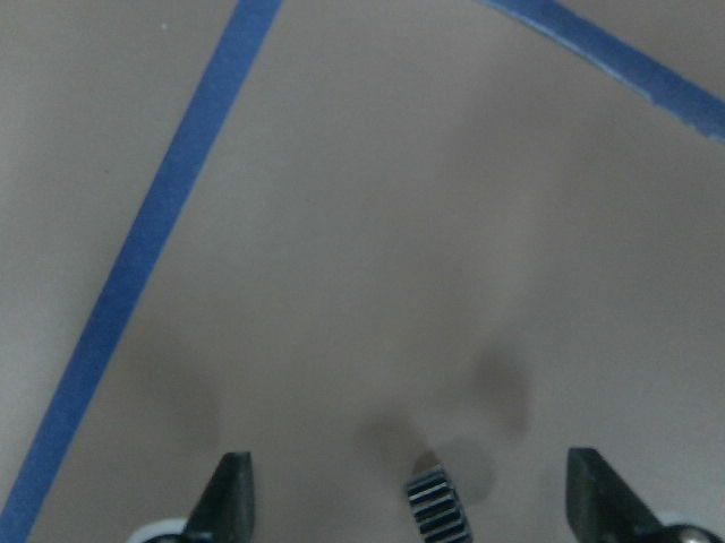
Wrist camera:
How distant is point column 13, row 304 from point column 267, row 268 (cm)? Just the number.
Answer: 7.4
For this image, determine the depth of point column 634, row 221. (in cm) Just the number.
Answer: 14.9
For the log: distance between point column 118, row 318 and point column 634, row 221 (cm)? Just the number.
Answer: 15.0
